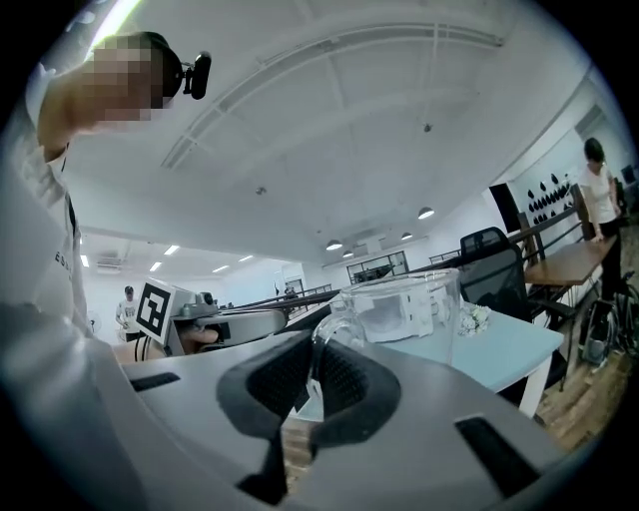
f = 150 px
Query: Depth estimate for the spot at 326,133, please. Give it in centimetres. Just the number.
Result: 222.2
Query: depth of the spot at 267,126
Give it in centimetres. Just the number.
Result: 184.0
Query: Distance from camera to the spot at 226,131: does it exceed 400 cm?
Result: nope
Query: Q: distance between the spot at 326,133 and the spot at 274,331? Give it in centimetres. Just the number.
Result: 304.9
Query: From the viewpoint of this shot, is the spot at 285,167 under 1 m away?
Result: nope
